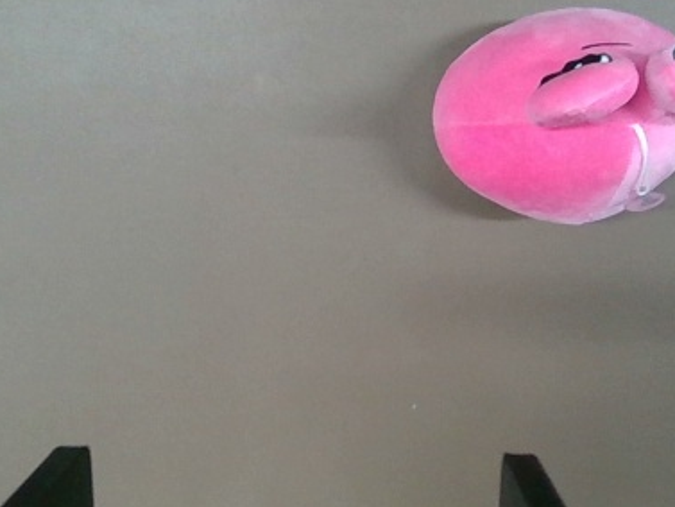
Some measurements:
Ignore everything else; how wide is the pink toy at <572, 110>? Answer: about 16.1 centimeters
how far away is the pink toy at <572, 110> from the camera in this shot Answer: about 38.2 centimeters
